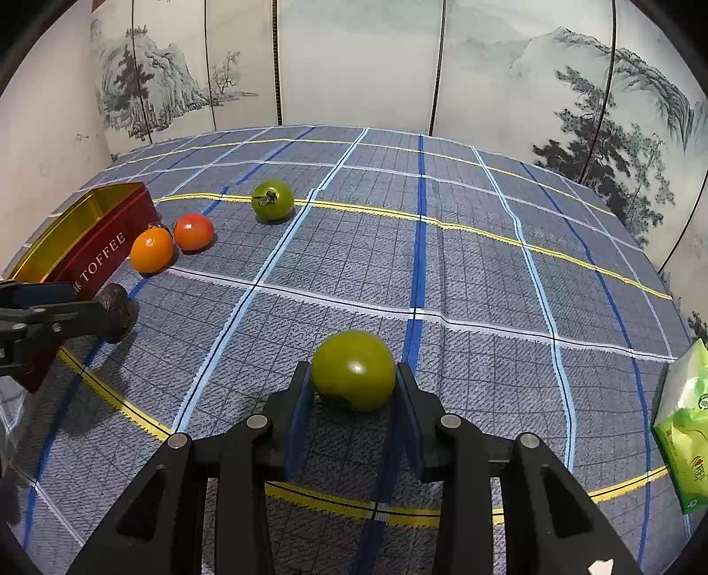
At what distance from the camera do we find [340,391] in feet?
0.332

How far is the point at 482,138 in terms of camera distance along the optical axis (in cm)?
63.7

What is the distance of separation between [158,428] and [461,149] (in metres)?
0.547

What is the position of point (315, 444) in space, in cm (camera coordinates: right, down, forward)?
(-1.7, 6.6, 11.0)

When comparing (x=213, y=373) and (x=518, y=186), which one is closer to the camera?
(x=213, y=373)

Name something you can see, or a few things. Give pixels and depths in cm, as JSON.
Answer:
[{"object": "plaid cloth", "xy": [465, 274], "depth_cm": 18.6}, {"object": "green tomato", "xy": [353, 370], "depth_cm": 10.0}]

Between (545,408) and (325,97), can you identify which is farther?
(325,97)

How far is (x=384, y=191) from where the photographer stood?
265 millimetres

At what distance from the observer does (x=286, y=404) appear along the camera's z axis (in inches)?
3.46

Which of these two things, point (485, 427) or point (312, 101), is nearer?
point (485, 427)

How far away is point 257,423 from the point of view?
0.075m

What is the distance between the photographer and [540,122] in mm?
505

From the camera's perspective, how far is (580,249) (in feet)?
0.735

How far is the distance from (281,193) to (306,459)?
0.191 metres

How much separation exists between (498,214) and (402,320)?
189mm

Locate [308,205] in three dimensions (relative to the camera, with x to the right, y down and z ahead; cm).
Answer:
(-4.1, -8.9, 24.2)

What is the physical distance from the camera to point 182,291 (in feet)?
0.556

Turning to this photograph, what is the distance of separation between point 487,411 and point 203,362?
0.514 ft
